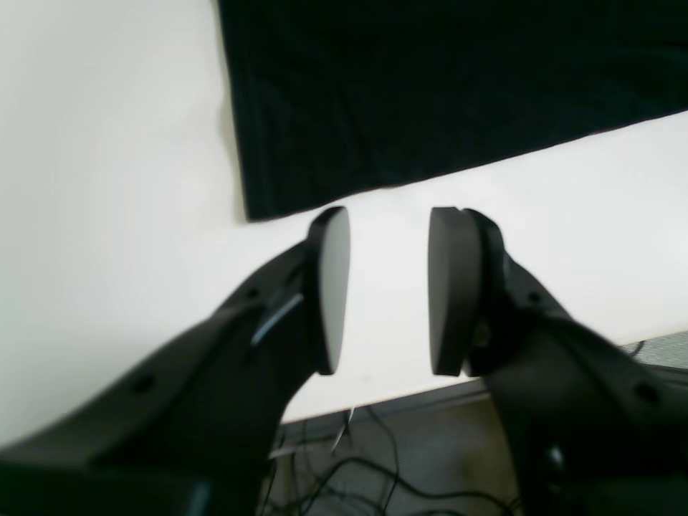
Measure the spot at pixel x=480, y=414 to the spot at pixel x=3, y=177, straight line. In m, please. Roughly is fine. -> 0.88
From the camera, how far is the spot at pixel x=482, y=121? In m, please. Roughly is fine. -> 0.24
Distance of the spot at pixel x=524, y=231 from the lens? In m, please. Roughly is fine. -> 0.22
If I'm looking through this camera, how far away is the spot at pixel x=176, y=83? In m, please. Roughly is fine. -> 0.30
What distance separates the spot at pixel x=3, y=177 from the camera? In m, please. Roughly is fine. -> 0.32
